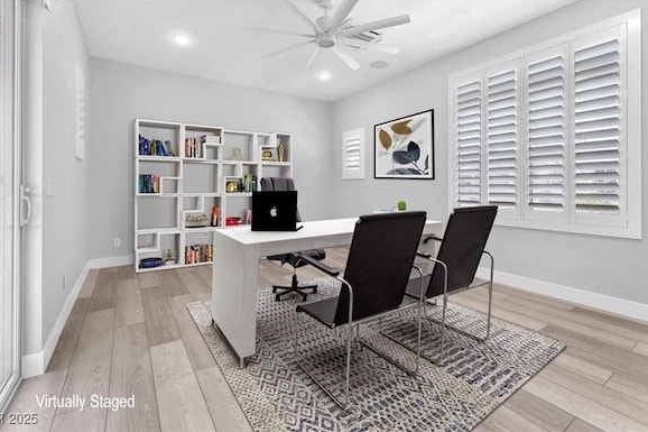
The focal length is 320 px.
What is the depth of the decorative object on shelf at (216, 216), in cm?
459.0
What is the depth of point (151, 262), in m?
4.041
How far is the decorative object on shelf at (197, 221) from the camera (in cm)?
452.3
